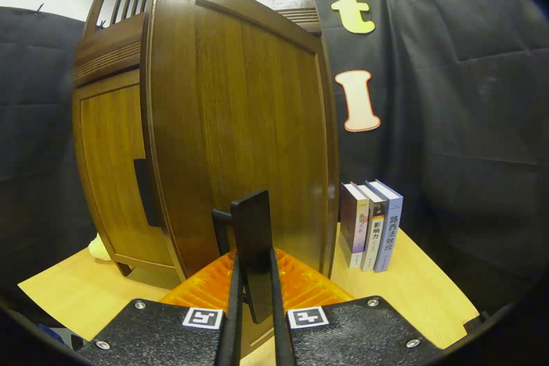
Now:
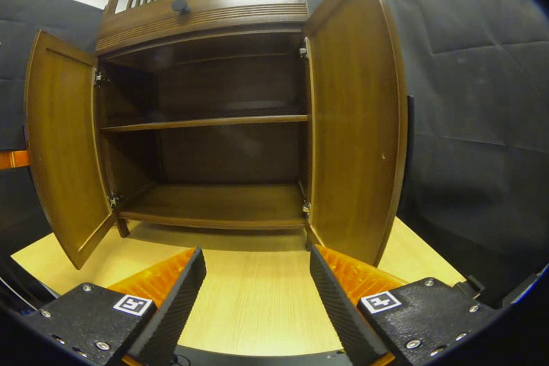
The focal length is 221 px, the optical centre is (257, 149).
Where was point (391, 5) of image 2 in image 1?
[403, 8]
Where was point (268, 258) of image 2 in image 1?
hidden
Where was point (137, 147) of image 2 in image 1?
hidden
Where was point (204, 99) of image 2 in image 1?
hidden
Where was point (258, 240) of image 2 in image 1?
hidden
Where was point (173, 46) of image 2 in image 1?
hidden
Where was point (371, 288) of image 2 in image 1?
on the gripper
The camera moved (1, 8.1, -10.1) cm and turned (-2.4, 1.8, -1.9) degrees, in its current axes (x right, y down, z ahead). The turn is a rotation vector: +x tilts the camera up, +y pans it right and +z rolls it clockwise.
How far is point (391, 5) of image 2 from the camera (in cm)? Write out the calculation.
In image 1: (403, 8)
Lens distortion: too large to triangulate
Depth ≈ 74.0 cm
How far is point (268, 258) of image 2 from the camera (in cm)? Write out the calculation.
In image 1: hidden, so can't triangulate
Depth ≈ 49.4 cm
